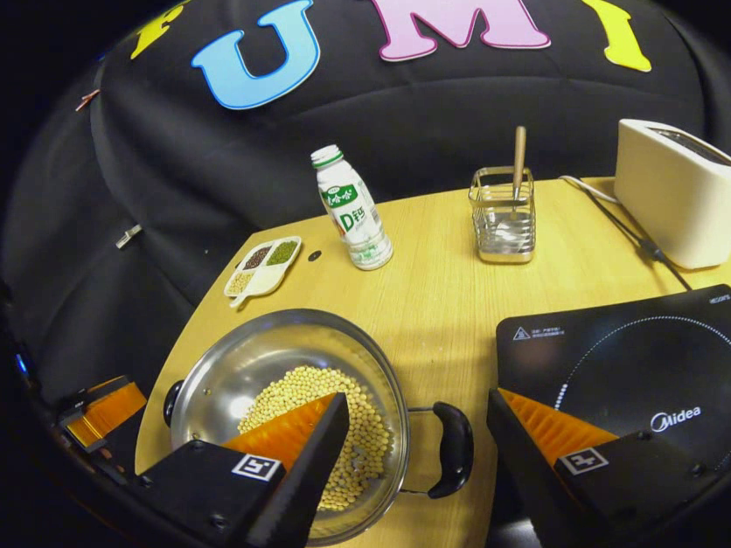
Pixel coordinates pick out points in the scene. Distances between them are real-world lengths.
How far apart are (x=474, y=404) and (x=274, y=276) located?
15.82 inches

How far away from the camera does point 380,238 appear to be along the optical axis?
406 mm

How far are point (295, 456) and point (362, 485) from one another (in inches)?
6.04

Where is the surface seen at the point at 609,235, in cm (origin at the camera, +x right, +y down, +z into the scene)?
(34.5, -6.6, 28.4)

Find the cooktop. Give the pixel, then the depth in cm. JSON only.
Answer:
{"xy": [640, 365], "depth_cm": 12.7}

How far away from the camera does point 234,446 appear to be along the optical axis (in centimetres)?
8.6

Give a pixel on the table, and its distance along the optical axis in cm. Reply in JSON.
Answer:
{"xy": [429, 295], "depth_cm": 34.4}

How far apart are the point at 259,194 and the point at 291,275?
14.40 inches

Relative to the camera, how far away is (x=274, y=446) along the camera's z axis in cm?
9.1

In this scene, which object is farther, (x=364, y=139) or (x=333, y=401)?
(x=364, y=139)

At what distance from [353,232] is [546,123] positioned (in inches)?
21.31

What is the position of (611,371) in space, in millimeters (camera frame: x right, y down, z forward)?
(185, 88, 140)

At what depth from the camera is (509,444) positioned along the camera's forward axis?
0.094 metres

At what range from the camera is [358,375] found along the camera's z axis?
25.5 cm

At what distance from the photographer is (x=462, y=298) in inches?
12.60

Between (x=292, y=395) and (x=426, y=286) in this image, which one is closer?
(x=292, y=395)

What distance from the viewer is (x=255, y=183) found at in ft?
2.252

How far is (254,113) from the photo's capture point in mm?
550

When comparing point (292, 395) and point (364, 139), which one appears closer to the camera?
point (292, 395)
